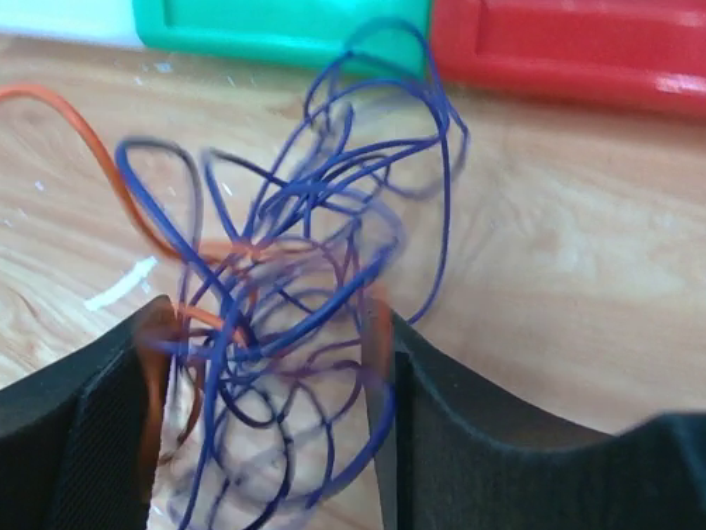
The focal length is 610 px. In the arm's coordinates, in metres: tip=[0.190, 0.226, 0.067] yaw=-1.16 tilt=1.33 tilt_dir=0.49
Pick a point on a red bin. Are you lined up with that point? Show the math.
Red bin: at (574, 13)
Going straight down, the gripper lands at: (329, 372)
Error right in the image ≈ 0.087 m
Error up in the image ≈ 0.090 m
Image right, in the arm's axes = (cos(yaw), sin(yaw)) = (cos(-1.16), sin(-1.16)) = (0.399, -0.917)
Image up, in the arm's axes = (-sin(yaw), cos(yaw)) = (0.917, 0.399)
Move = error right × image right + error up × image up = 0.087 × (0.399, -0.917) + 0.090 × (0.917, 0.399) = (0.117, -0.044) m
Goal = tip + move = (0.190, 0.226) + (0.117, -0.044) = (0.307, 0.182) m
Distance to move = √(0.117² + (-0.044)²) = 0.125 m
Lined up (within 0.02 m)? 0.125 ≥ 0.02, so no
